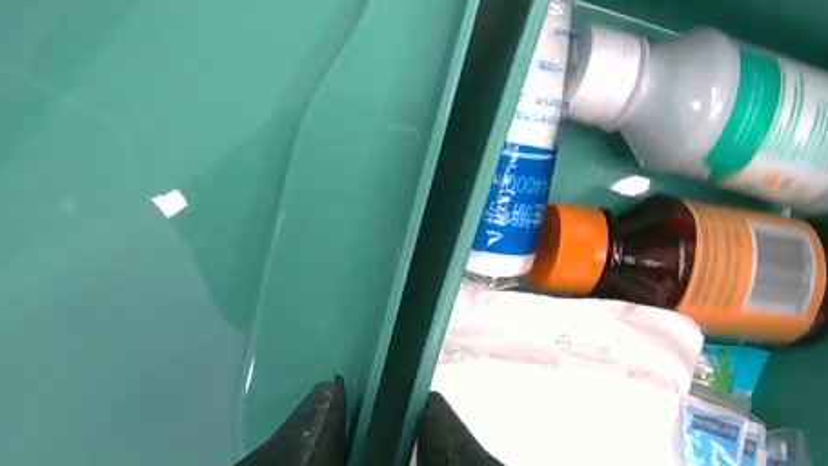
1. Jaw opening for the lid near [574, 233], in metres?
0.021 metres.
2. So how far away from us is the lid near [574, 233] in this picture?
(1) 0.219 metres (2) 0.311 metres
(1)
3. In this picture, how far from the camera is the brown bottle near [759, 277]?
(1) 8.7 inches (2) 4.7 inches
(1)
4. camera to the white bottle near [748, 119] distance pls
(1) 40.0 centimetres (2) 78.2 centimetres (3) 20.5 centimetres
(3)
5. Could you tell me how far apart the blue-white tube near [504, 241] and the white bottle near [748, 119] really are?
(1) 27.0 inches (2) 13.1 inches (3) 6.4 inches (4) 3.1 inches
(4)
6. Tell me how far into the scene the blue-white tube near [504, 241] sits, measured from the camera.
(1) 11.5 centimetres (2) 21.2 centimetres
(2)
